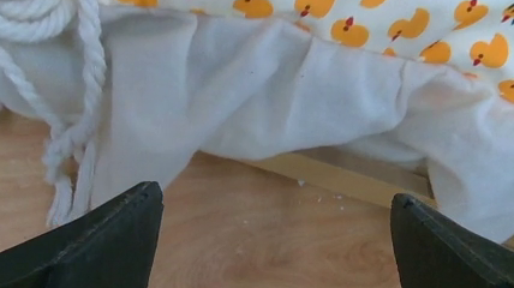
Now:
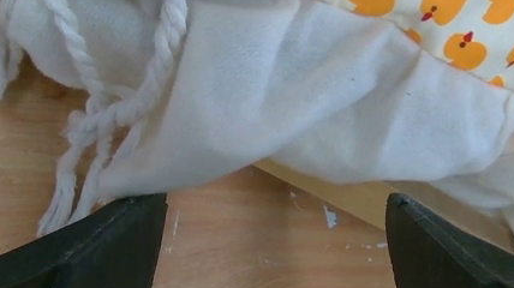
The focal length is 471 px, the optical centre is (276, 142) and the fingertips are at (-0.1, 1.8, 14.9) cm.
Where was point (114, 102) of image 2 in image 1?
[69, 127]
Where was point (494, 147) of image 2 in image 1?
[395, 108]
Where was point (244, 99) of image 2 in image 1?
[168, 107]
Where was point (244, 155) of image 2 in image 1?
[179, 151]
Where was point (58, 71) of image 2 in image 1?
[20, 109]
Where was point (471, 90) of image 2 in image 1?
[364, 63]
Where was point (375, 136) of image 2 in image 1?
[280, 115]
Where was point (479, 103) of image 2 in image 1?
[374, 73]
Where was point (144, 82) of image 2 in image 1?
[85, 109]
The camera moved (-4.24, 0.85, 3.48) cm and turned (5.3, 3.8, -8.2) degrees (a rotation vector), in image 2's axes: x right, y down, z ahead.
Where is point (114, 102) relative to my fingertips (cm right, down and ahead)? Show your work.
In image 1: (69, 127)
Lens distortion: small
Corrected for the turn = (69, 127) rotated by (-5.3, -3.8, 8.2) degrees = (32, 138)
Parallax in x = 32 − 114 = -82 px
Pixels from centre = 32 − 276 = -244 px
Depth = (focal length × move right − pixels from centre × move ahead) ÷ parallax = (471 × (-4.24) − (-244) × 3.48) ÷ (-82) = (-1997.04 − (-849.12)) ÷ (-82) = -1147.92 ÷ (-82) = 14.0 cm
Right of the camera = (x − centre x) × depth ÷ focal length = (114 − 276) × 14.0 ÷ 471 = -4.8 cm
Down from the camera = (y − centre y) × depth ÷ focal length = (102 − 142) × 14.0 ÷ 471 = -1.2 cm
Offset = (right, down, depth) − fingertips = (-4.8, -1.2, 14.0) − (-0.1, 1.8, 14.9) = (-4.7, -3.0, -0.9) cm
Is that point where the fingertips would close? no
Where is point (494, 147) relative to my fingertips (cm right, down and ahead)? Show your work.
In image 1: (395, 108)
Lens distortion: small
Corrected for the turn = (395, 108) rotated by (-5.3, -3.8, 8.2) degrees = (363, 167)
Parallax in x = 363 − 494 = -131 px
Pixels from centre = 363 − 276 = 87 px
Depth = (focal length × move right − pixels from centre × move ahead) ÷ parallax = (471 × (-4.24) − 87 × 3.48) ÷ (-131) = (-1997.04 − 302.76) ÷ (-131) = -2299.8 ÷ (-131) = 17.6 cm
Right of the camera = (x − centre x) × depth ÷ focal length = (494 − 276) × 17.6 ÷ 471 = 8.1 cm
Down from the camera = (y − centre y) × depth ÷ focal length = (147 − 142) × 17.6 ÷ 471 = 0.2 cm
Offset = (right, down, depth) − fingertips = (8.1, 0.2, 17.6) − (-0.1, 1.8, 14.9) = (8.2, -1.6, 2.7) cm
Is that point where the fingertips would close? no
